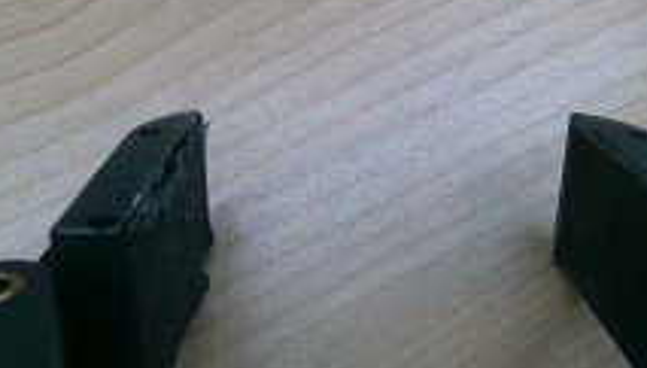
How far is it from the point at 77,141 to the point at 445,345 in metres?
0.07

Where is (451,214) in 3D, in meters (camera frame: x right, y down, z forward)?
(0.021, 0.005, 0.111)

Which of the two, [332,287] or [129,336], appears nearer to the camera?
[129,336]

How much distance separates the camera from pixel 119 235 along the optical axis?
6.8 cm

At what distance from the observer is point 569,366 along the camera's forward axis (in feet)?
0.33

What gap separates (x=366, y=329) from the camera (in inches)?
4.04

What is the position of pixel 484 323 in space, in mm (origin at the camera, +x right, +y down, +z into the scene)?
(25, 21, 103)

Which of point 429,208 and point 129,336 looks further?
point 429,208

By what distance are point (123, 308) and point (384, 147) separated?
5.9 cm

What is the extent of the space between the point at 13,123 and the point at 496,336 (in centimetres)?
9.0

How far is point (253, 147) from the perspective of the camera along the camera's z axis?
0.12 metres

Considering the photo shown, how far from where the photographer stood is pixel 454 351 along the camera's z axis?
0.333 ft

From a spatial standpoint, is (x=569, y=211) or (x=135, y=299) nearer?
(x=135, y=299)

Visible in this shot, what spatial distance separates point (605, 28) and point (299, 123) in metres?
0.06

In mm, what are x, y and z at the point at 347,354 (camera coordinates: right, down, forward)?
(4, 25, 101)

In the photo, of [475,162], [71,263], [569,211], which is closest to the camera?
[71,263]

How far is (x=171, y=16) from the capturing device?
0.421 ft

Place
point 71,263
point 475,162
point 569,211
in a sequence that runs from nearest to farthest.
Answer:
point 71,263 → point 569,211 → point 475,162

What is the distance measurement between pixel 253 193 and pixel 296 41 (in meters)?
0.03

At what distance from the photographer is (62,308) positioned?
0.07 m

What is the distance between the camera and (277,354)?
3.98 inches

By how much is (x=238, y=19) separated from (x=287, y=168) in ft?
0.11

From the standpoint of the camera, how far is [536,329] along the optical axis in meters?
0.10
